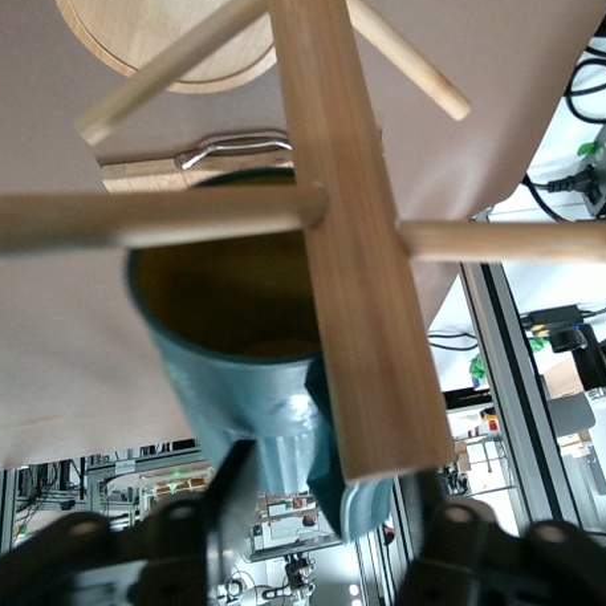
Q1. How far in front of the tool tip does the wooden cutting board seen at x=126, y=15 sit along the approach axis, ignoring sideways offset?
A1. Approximately 15.2 cm

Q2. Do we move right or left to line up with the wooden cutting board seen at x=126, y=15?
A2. Left

